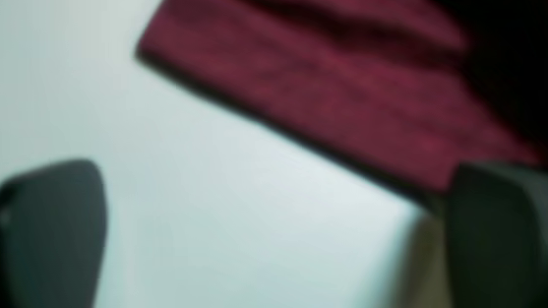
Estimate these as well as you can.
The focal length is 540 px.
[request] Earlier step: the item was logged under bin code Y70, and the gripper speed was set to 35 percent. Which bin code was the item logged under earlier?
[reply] Y70
[request] Depth estimate for the point at [105, 185], please.
[reply] In this image, the depth of the point at [105, 185] is roughly 0.122 meters.
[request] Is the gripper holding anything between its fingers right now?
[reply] Nothing appears to be held between them
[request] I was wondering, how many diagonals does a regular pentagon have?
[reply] Five diagonals
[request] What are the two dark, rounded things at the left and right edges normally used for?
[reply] They look like gripper fingers, which are used to grasp and hold objects.
[request] Let me know the depth of the spot at [331, 46].
[reply] The picture puts the spot at [331, 46] at a depth of 0.137 meters.
[request] Work out how far the spot at [331, 46] is from the point at [126, 59].
[reply] Taking depth into account, the spot at [331, 46] and the point at [126, 59] are 0.050 meters apart.
[request] the point at [188, 141] or the point at [470, 174] nearer to camera
[reply] Depth-wise, of the point at [188, 141] and the point at [470, 174], the nearer is the point at [470, 174].
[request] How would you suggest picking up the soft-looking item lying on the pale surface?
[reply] Pinch an edge gently and lift slowly
